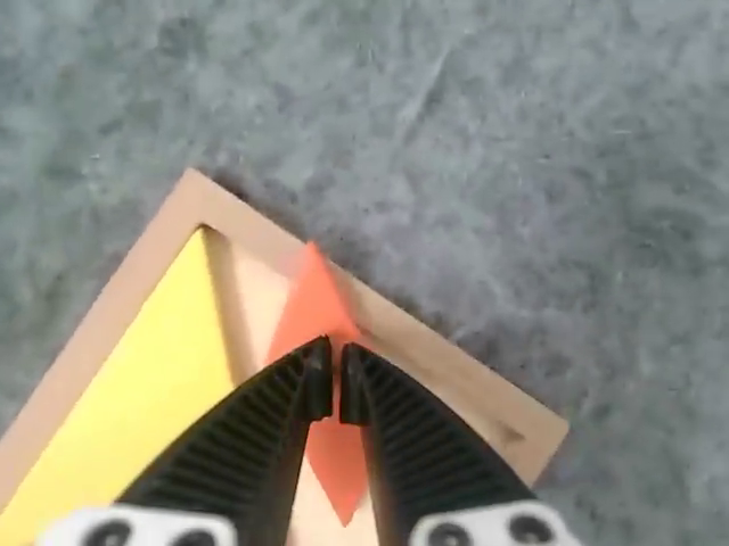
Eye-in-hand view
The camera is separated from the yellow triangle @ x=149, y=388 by 13.0cm.
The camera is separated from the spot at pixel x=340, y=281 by 13.6cm.
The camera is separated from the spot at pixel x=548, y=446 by 14.5cm.
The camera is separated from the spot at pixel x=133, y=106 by 13.7cm.
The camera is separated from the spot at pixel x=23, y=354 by 13.6cm.
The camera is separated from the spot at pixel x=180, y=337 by 13.0cm.
